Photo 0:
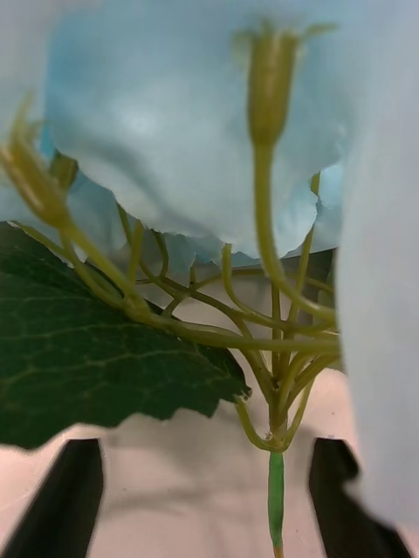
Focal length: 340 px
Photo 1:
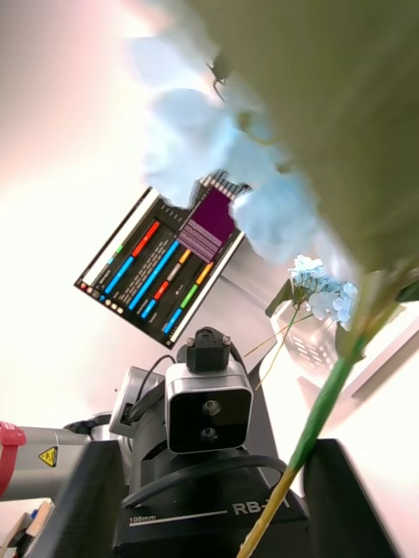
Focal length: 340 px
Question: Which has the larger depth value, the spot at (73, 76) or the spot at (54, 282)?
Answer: The spot at (54, 282).

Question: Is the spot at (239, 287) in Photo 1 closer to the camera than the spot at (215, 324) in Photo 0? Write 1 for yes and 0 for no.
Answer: 0

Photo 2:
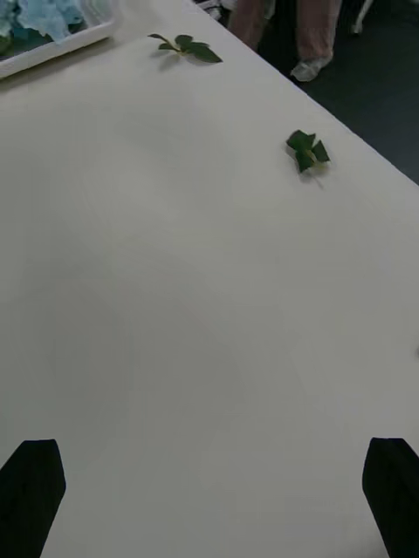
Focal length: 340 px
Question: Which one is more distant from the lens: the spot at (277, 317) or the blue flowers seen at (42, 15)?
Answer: The blue flowers seen at (42, 15).

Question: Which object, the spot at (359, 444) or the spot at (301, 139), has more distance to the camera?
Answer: The spot at (301, 139).

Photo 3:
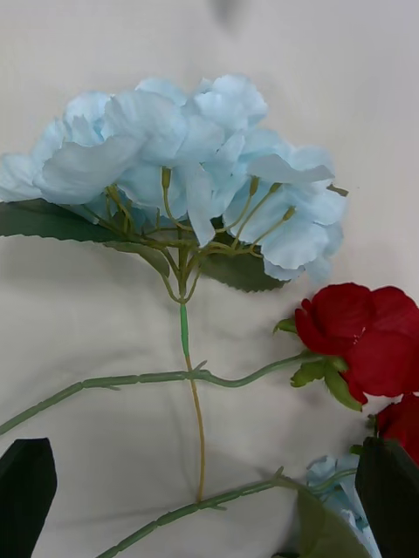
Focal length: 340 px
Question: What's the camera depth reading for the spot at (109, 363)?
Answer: Around 231 millimetres.

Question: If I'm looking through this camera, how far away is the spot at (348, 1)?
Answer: Around 224 millimetres.

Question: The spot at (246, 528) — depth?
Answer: Around 292 millimetres.

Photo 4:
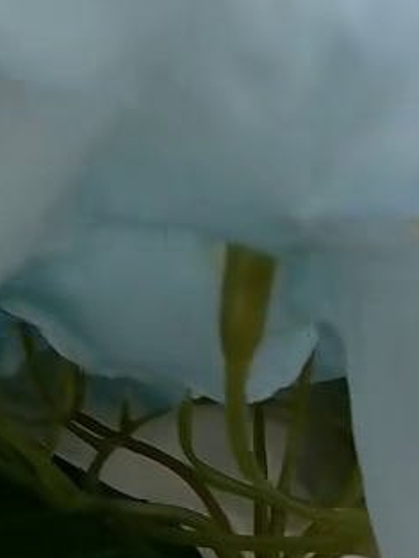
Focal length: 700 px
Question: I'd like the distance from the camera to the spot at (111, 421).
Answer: Around 128 millimetres.

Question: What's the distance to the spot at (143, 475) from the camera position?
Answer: Around 131 millimetres.

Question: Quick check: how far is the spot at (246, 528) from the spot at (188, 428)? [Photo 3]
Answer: Around 119 millimetres.

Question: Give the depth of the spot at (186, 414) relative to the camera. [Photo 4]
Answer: Around 130 millimetres.

